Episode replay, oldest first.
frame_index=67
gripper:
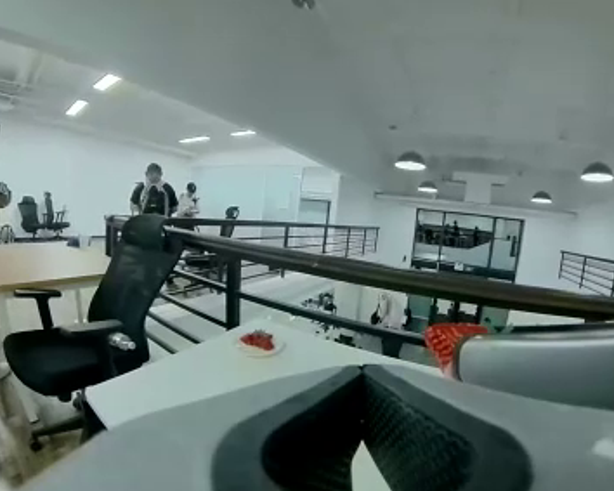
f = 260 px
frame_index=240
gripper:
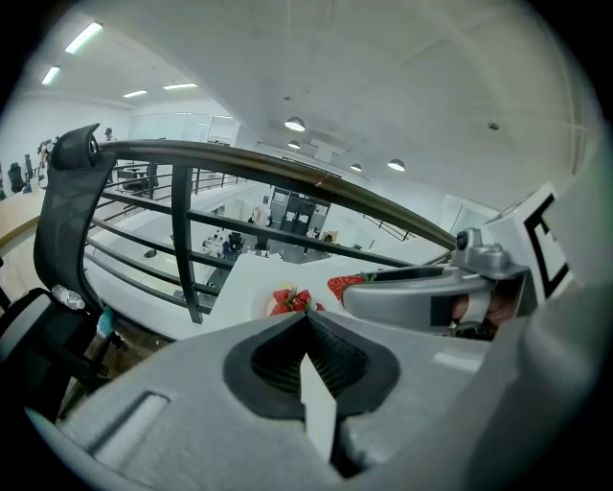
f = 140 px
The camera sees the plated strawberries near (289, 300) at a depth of 0.23m.
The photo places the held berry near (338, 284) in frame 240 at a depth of 0.13m.
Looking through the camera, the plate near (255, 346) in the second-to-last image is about 0.74m away.
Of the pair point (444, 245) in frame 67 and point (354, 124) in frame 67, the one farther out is point (444, 245) in frame 67.
